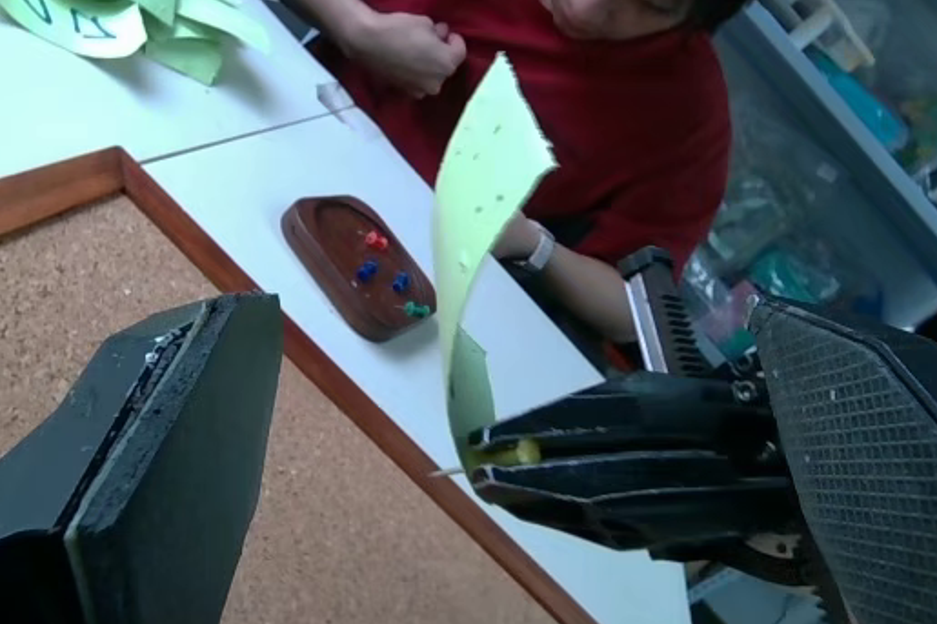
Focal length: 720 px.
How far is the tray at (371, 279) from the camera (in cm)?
41.1
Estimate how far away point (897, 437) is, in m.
0.072
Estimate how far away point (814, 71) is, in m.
1.346
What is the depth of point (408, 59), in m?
0.750
